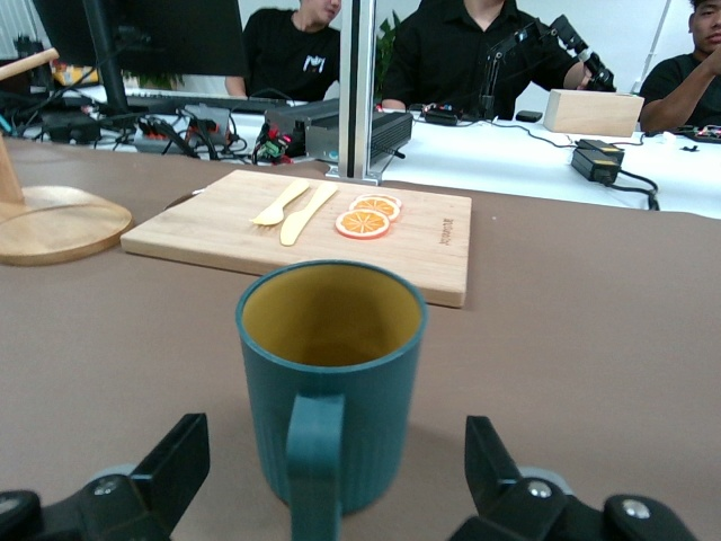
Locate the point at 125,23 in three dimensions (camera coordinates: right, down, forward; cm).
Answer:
(-50.8, -53.8, 92.2)

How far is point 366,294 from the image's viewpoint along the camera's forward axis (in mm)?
215

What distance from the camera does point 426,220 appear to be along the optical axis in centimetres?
48.7

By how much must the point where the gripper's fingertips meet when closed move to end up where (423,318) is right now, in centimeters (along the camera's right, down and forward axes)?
(3.5, -4.5, 1.6)

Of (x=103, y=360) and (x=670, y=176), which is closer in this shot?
(x=103, y=360)

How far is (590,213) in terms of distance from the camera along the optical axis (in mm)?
574

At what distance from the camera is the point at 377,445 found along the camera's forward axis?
18.2 centimetres

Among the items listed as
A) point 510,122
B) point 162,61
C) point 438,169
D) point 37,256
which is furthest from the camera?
point 510,122

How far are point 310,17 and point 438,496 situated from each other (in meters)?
2.094

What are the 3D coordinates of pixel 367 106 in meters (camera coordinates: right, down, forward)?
(0.005, -0.227, 0.585)

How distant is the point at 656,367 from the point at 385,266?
218 mm

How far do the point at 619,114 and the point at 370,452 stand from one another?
1208 millimetres

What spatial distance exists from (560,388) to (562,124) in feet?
3.336

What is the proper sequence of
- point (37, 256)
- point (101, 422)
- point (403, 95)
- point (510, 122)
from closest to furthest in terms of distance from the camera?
1. point (101, 422)
2. point (37, 256)
3. point (510, 122)
4. point (403, 95)

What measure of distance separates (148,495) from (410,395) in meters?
0.111

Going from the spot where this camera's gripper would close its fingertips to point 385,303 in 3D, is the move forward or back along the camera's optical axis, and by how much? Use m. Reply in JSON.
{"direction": "forward", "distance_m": 0.046}

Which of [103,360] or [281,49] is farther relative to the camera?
[281,49]

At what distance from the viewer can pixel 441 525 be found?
7.97 inches

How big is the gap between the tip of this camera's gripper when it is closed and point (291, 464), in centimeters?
2.9

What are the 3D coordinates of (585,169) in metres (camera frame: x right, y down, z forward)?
(0.390, -0.187, 0.766)

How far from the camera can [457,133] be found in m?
1.031

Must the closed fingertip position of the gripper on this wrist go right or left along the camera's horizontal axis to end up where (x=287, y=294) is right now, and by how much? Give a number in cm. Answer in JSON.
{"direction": "left", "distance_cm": 2.6}

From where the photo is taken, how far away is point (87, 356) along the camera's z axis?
0.292 m

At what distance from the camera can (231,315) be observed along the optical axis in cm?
34.1

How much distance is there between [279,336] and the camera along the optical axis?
21.4 cm

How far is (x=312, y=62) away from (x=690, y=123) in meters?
1.499
